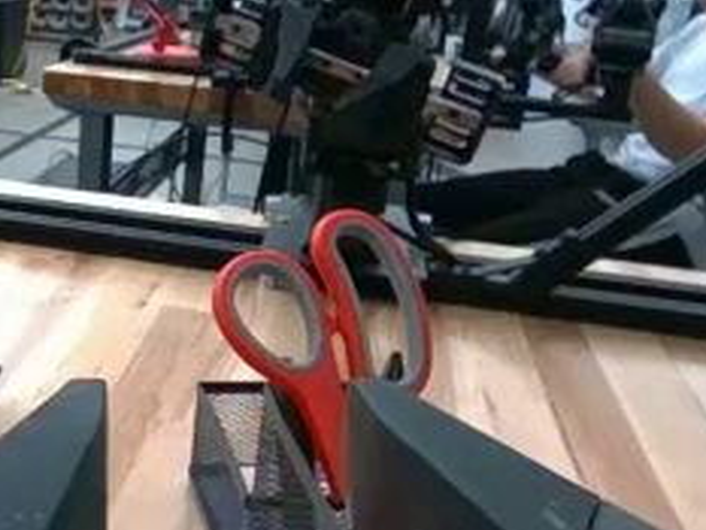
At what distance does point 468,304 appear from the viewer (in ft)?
2.60

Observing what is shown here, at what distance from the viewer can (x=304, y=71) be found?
63.9 centimetres

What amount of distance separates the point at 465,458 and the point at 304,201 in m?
0.70

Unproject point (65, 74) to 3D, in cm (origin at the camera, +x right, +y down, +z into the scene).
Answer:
(-53.9, -35.9, 177.4)

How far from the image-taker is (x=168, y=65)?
1871 millimetres

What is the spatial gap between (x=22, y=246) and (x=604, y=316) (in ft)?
1.51

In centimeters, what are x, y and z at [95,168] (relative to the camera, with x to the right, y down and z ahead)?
(-50.1, -18.9, 185.3)

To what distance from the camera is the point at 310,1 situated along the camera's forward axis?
2.033ft

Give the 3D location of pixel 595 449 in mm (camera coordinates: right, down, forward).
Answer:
(130, 103, 586)

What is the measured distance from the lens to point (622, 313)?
2.594ft

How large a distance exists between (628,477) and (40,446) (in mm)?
520

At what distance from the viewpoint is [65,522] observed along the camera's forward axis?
0.07 metres

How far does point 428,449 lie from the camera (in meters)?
0.09

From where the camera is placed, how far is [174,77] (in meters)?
1.78

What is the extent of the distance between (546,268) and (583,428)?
0.641 feet

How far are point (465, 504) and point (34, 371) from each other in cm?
53.1

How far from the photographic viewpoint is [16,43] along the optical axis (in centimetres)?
497.9
